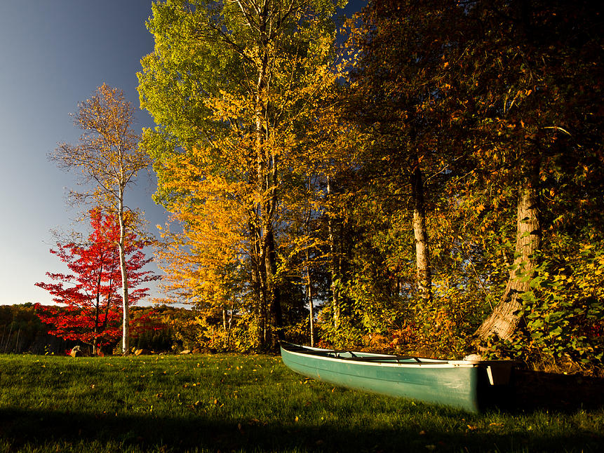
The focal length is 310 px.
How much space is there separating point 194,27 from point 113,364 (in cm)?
1429

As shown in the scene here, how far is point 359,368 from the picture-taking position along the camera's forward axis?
5504mm

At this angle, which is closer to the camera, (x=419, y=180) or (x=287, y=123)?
(x=419, y=180)

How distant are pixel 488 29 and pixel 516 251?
4.98m

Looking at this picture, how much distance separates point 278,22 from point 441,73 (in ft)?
33.3

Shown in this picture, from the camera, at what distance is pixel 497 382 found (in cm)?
430

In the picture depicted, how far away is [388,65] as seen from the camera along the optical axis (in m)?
9.62

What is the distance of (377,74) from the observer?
1085cm

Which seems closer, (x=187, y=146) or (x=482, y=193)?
(x=482, y=193)

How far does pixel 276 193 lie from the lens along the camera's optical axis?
12892mm

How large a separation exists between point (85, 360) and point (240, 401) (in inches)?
262

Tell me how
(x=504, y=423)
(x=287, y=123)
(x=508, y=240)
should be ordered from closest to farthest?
(x=504, y=423)
(x=508, y=240)
(x=287, y=123)

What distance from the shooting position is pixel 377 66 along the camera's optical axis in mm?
10448

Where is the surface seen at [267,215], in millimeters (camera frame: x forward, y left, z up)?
(12410, 1359, 433)

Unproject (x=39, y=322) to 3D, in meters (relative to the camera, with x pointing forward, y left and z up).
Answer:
(24.20, 20.17, -7.36)

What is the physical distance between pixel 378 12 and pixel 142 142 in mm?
13608

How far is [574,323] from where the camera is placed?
6.37 metres

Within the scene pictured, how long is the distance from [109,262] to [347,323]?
1371cm

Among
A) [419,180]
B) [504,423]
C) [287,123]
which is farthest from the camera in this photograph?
[287,123]

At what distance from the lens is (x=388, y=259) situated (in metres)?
14.3

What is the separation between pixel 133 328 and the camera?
64.0 ft

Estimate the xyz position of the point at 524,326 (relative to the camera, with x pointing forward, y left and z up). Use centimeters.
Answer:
(677, -484, -218)

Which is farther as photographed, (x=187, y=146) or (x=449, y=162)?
(x=187, y=146)
